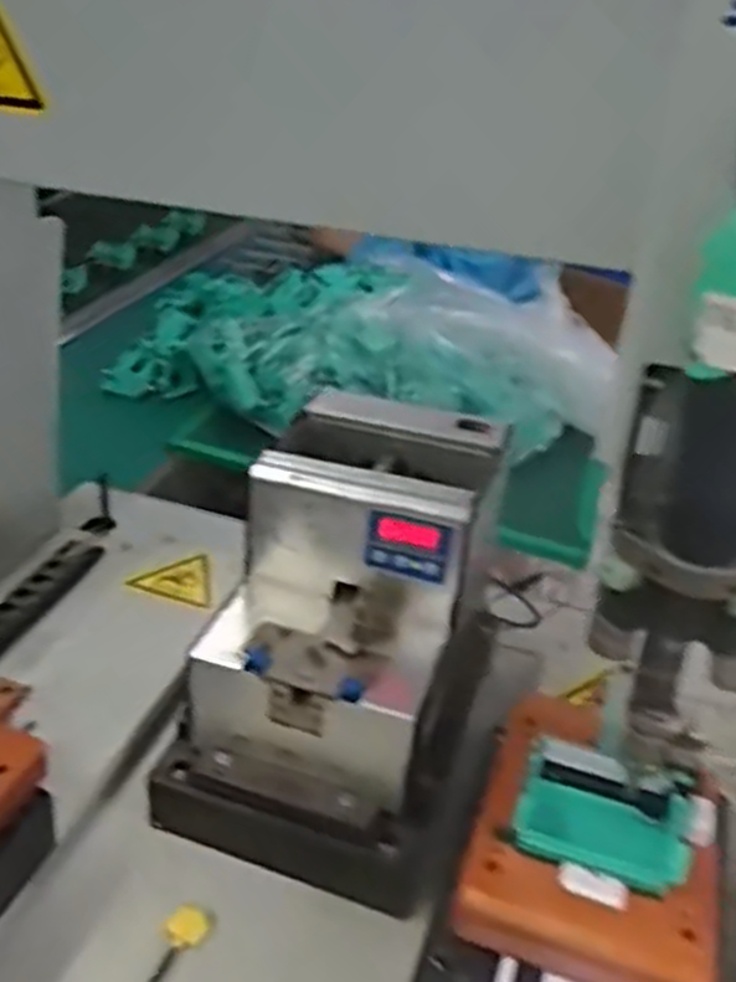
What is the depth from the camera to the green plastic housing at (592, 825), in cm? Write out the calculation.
Opposite edges: (519, 794), (692, 854)
Physical size across the view ≈ 8.1 cm
Size in pixels = √((692 − 519)² + (854 − 794)²) = 183 px
Focal length ≈ 980 px
Depth = focal length × physical size / size in pixels = 980 × 8.1 / 183 = 43.4 cm
